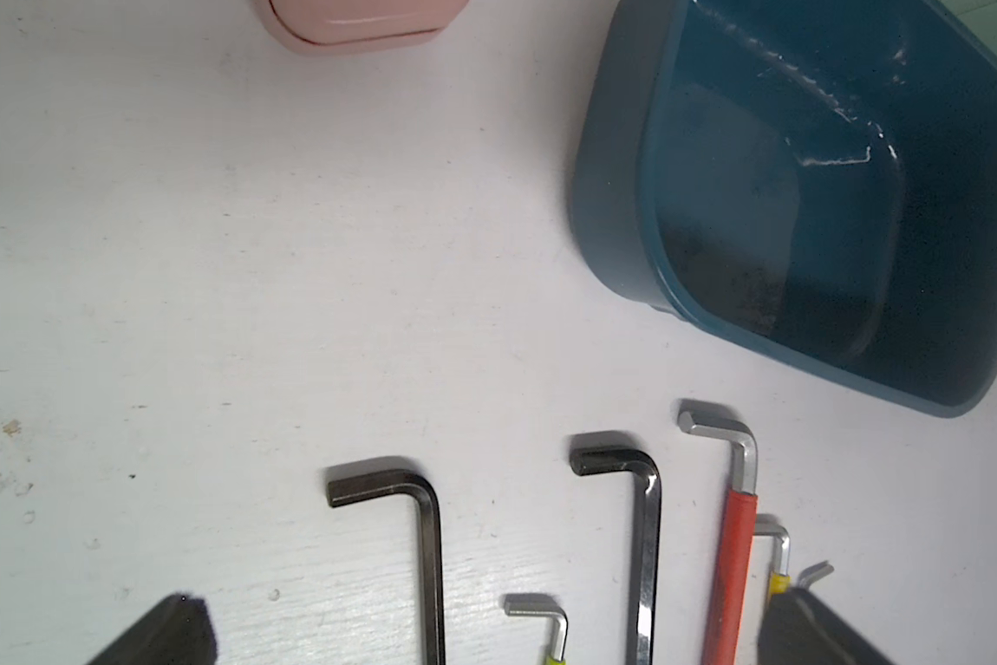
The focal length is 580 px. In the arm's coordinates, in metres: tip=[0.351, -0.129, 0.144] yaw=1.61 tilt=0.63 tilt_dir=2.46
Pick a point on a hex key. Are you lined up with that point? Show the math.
Hex key: at (393, 481)
Spot straight below the gripper: (332, 432)
Gap right in the picture ~ 0.020 m
Gap up in the picture ~ -0.017 m
Picture right, in the arm's axes = (cos(yaw), sin(yaw)) = (cos(1.61), sin(1.61)) = (-0.039, 0.999)
Picture up, in the arm's axes = (-sin(yaw), cos(yaw)) = (-0.999, -0.039)
Move = gap right * picture right + gap up * picture up = 0.020 * (-0.039, 0.999) + (-0.017) * (-0.999, -0.039) = (0.016, 0.021) m
Target = tip + move = (0.351, -0.129) + (0.016, 0.021) = (0.367, -0.108) m
Length of the move = sqrt(0.016**2 + 0.021**2) = 0.026 m
Lined up (within 0.02 m)? 0.026 >= 0.02, so no
